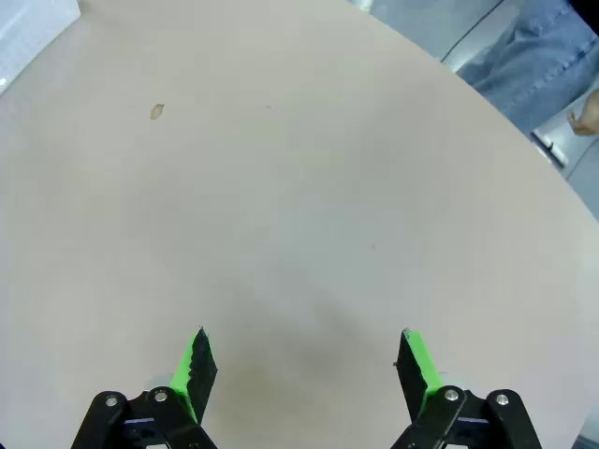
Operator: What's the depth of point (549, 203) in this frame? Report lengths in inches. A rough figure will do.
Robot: About 12in.
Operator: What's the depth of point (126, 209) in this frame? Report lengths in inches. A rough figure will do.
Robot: About 9in.
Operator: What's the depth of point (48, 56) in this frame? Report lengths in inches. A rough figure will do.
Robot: About 10in.
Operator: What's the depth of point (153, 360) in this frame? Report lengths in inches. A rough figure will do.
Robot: About 9in.
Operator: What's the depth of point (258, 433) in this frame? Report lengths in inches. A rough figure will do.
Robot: About 9in.
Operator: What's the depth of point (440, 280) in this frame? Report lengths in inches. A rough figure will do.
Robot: About 10in.
